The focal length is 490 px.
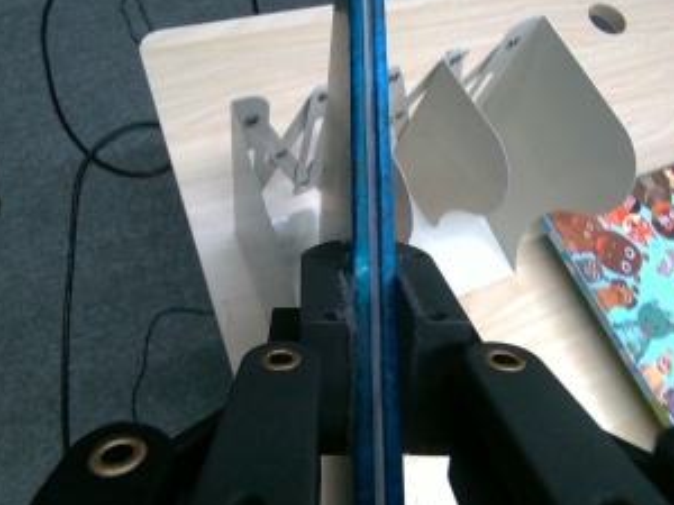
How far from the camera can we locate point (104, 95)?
1.159 m

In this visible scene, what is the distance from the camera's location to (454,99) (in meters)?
0.330

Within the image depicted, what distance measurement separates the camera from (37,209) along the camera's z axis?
1.030 m

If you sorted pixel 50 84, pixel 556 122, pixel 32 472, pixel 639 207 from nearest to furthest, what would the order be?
pixel 556 122
pixel 639 207
pixel 32 472
pixel 50 84

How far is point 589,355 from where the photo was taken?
1.444 ft

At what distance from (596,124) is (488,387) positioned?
0.315m

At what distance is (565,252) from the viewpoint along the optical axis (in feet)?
1.426

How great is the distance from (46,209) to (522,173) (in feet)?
3.307

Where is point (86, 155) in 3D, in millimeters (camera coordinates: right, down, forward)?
(-576, -222, 1094)

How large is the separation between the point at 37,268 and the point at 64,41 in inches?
23.89

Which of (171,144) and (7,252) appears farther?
(7,252)

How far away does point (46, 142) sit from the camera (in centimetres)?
108.8

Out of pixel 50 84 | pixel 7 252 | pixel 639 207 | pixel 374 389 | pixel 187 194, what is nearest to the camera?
pixel 374 389

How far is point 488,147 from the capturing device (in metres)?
0.319

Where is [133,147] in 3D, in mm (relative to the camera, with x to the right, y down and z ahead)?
(-478, -248, 1124)

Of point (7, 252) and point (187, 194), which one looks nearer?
point (187, 194)

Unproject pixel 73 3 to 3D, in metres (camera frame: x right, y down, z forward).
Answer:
(-0.693, -0.656, 1.242)

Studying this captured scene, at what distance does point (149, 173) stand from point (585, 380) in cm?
98.1

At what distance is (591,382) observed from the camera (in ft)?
1.415

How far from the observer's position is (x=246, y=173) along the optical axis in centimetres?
29.3

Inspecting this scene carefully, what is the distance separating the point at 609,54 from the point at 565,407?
65.3 cm

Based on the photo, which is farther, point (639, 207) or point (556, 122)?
point (639, 207)

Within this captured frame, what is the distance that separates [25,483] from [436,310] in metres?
1.043
